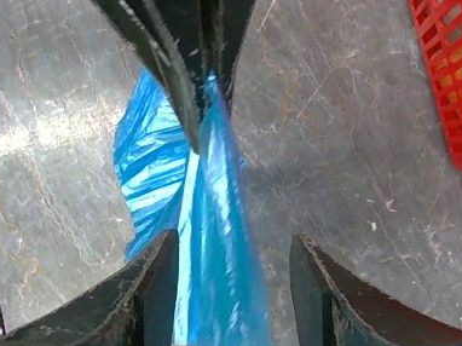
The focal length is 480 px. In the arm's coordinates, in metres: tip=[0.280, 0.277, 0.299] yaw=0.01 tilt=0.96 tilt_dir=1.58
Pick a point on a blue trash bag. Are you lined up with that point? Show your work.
Blue trash bag: pixel (230, 299)
Going straight down, the gripper lands at: (233, 240)
Offset right in the image ≈ -0.001 m
Offset up in the image ≈ -0.019 m
Image right, in the arm's axes = (cos(yaw), sin(yaw)) = (cos(0.01), sin(0.01)) = (1.000, 0.010)
Image up, in the arm's axes = (-sin(yaw), cos(yaw)) = (-0.010, 1.000)
Move = offset right × image right + offset up × image up = -0.001 × (1.000, 0.010) + (-0.019) × (-0.010, 1.000) = (-0.001, -0.019) m
Goal = tip + move = (0.280, 0.277) + (-0.001, -0.019) = (0.279, 0.258) m
Length of the move = √((-0.001)² + (-0.019)²) = 0.019 m
Lined up (within 0.02 m)? 0.019 < 0.02, so yes
